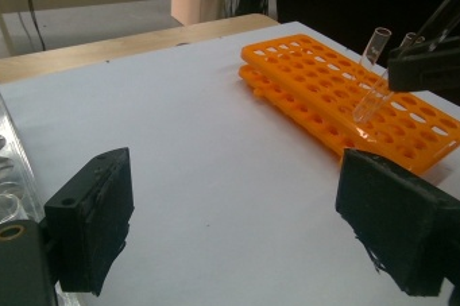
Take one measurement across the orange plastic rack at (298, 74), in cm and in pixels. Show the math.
Real size ≈ 23.8 cm
Edges: (242, 50), (438, 159)
Size in pixels = sqrt((438 - 242)^2 + (159 - 50)^2) = 224 px
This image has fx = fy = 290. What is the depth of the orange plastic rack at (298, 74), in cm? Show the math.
Depth = focal length * real size / size in pixels = 290 * 23.8 / 224 = 30.8 cm
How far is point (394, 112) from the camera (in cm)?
30.6
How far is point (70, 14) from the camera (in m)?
2.00
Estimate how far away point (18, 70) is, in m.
0.40
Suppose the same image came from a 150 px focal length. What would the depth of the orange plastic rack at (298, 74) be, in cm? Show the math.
Depth = focal length * real size / size in pixels = 150 * 23.8 / 224 = 15.9 cm
